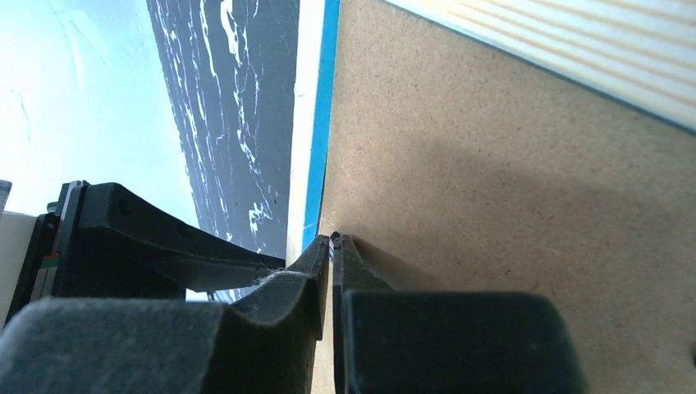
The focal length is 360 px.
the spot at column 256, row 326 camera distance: 4.3 cm.
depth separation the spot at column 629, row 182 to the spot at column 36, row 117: 33.0 cm.
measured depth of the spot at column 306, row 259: 11.2 cm.
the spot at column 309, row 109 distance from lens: 13.4 cm.
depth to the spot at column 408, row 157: 10.7 cm.
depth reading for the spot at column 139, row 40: 42.0 cm.
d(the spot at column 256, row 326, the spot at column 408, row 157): 7.6 cm.
